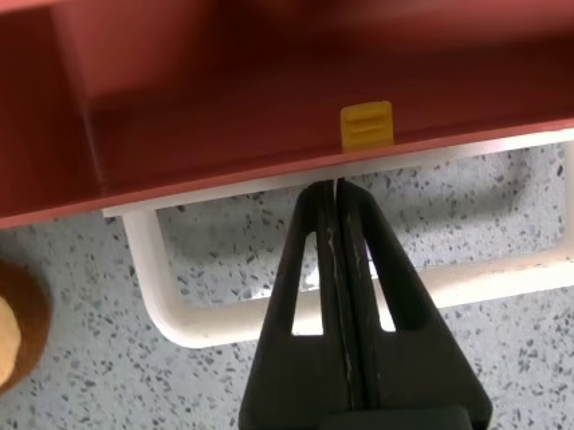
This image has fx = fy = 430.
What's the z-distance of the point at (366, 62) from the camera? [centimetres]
around 14.1 cm
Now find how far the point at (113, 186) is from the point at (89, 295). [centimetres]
around 6.1 cm
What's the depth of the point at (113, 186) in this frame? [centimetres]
around 14.1 cm
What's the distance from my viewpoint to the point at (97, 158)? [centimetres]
around 14.6 cm
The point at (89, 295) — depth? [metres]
around 0.178 m
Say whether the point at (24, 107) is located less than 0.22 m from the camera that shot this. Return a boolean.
true
